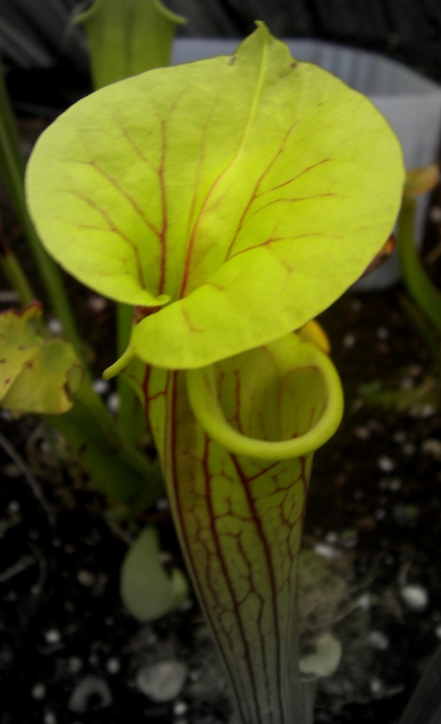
The pitcher mouth opening at (293,442): how wide? Answer in cm. around 4.0 cm
